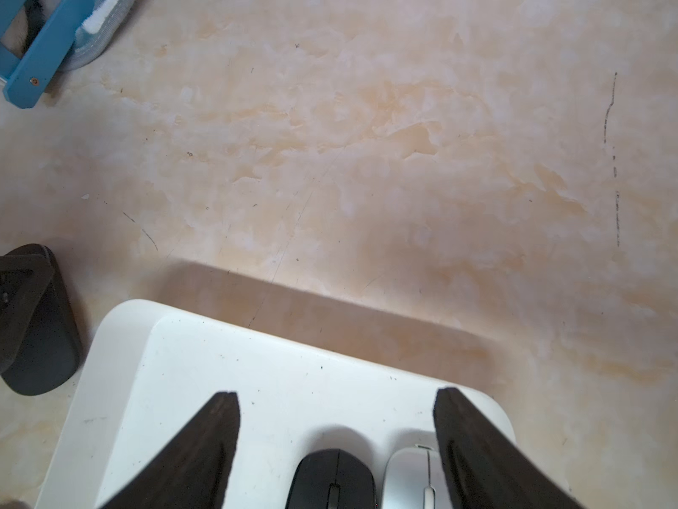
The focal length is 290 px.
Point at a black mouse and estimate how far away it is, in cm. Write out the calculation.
Position in the image: (334, 483)
Edge pixels: (293, 478), (373, 478)
Size in the image = 373 - 293 = 80 px
True size ≈ 5.1 cm
Distance = focal length * true size / size in the image = 290 * 5.1 / 80 = 18.5 cm
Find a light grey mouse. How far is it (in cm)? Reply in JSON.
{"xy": [416, 488], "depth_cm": 17.7}
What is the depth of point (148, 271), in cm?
24.0
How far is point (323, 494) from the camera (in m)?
0.175
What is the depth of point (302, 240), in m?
0.237
